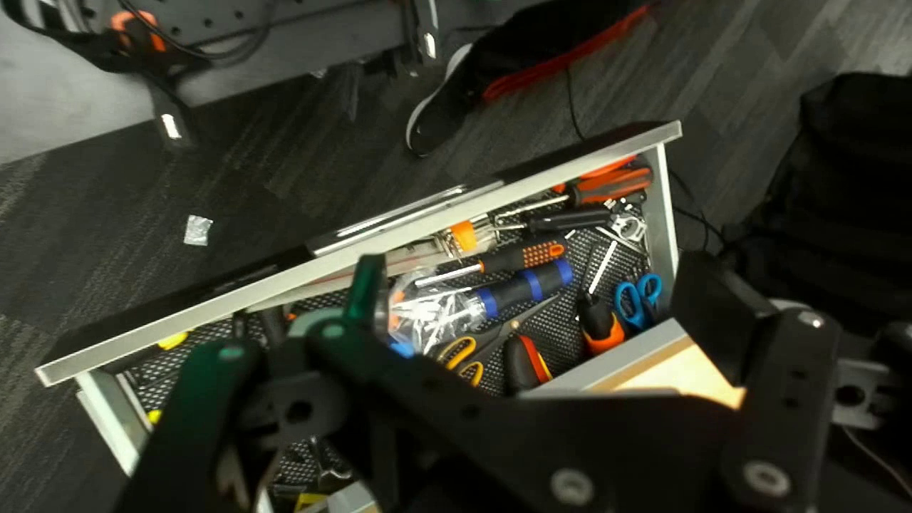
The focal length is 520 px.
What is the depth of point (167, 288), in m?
1.193
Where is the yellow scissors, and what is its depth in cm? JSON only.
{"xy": [476, 344], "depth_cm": 64.8}
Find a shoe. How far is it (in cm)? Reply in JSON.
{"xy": [442, 111], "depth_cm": 133.2}
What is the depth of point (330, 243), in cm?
55.0
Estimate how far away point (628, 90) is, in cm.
157.8
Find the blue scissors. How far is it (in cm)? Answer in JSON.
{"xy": [644, 293], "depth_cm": 75.1}
